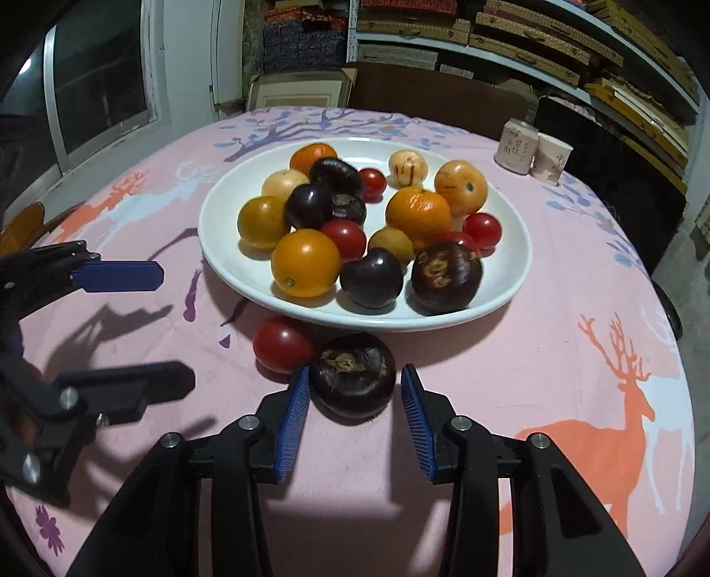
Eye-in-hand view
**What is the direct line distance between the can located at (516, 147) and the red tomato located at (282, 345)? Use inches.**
It comes to 18.1 inches.

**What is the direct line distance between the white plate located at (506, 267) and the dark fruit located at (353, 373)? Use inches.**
It comes to 5.1 inches.

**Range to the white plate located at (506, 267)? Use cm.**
About 16.7 centimeters from the camera.

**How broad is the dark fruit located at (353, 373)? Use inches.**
Somewhere near 1.5 inches.

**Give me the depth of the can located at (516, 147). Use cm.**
Somewhere near 33.9 centimeters.

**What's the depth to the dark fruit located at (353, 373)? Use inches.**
Maybe 4.5 inches.

